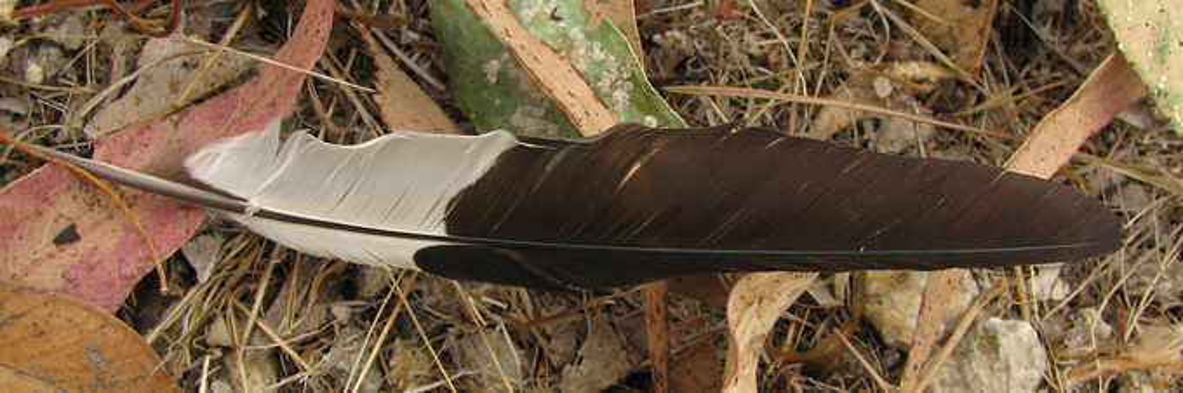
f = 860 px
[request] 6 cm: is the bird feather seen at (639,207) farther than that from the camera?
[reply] Yes
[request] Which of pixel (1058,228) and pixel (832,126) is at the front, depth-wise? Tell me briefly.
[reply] Pixel (1058,228) sits closer.
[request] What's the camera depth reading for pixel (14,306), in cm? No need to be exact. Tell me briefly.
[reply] Somewhere near 15 cm.
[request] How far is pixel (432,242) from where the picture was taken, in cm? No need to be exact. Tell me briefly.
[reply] Pixel (432,242) sits about 14 cm away.
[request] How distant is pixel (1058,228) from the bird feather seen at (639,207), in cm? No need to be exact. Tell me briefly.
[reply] Best guess: 6 cm.
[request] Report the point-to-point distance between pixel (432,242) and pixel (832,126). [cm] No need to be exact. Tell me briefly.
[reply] It comes to 9 cm.
